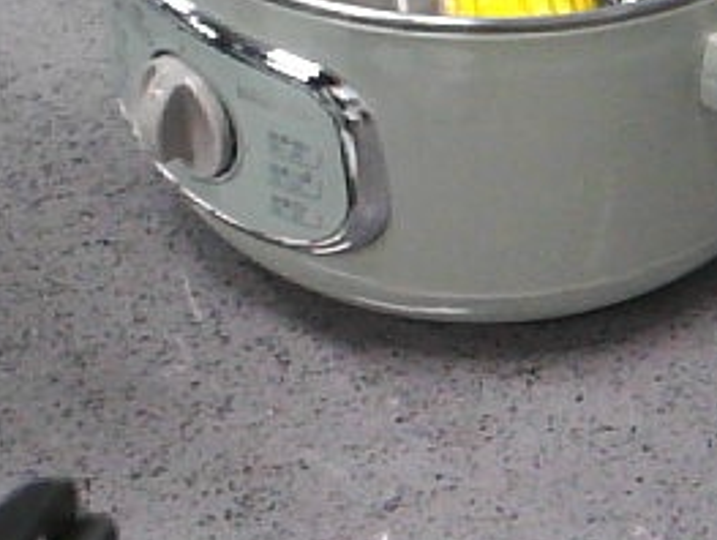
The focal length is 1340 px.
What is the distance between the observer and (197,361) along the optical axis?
0.446m

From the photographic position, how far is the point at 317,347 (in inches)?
17.58

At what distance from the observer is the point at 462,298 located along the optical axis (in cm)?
41.0

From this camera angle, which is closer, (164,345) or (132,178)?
(164,345)

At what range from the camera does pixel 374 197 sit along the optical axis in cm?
38.0

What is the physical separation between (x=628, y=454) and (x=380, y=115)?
0.440 feet

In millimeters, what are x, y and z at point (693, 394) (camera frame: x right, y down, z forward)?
(107, 40, 424)

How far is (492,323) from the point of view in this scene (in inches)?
17.69

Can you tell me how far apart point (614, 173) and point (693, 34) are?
0.047 m

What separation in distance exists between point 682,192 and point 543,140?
0.184 feet

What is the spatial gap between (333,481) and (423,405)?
0.039 m

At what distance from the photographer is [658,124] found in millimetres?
369

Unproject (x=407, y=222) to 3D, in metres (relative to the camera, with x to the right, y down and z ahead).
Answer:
(0.014, -0.014, 0.388)

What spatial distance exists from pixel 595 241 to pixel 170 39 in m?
0.138

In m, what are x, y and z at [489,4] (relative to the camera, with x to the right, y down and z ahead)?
(0.042, -0.085, 0.426)

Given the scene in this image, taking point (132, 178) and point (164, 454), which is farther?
point (132, 178)

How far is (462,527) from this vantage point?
1.303ft

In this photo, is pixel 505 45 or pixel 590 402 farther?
pixel 590 402

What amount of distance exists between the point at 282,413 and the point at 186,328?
5.0 centimetres

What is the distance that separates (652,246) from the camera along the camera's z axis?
0.405 meters

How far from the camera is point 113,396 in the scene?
43.8 centimetres

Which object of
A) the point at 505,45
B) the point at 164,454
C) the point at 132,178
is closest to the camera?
the point at 505,45

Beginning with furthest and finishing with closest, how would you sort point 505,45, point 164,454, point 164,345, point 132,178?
point 132,178 → point 164,345 → point 164,454 → point 505,45
